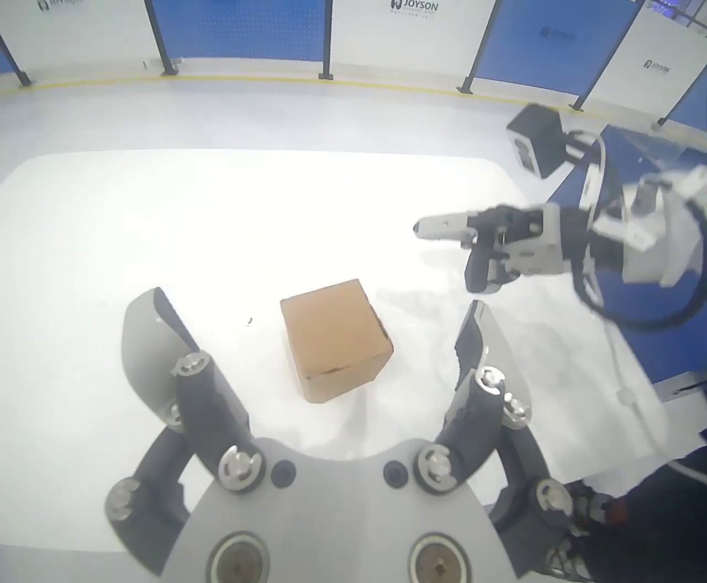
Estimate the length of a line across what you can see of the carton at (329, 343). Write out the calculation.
Real size ≈ 8.3 cm
Edge pixels: (292, 354), (383, 328)
Size in the image = √((383 − 292)² + (354 − 328)²) = 95 px
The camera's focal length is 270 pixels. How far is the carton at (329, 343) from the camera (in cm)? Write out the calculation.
Distance from the camera = focal length × real size ÷ size in the image = 270 × 8.3 ÷ 95 = 23.6 cm
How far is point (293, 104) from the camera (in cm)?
220.9
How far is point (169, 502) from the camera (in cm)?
6.8
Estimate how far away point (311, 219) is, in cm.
43.0
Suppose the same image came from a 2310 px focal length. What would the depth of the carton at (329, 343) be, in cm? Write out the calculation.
Distance from the camera = focal length × real size ÷ size in the image = 2310 × 8.3 ÷ 95 = 201.8 cm
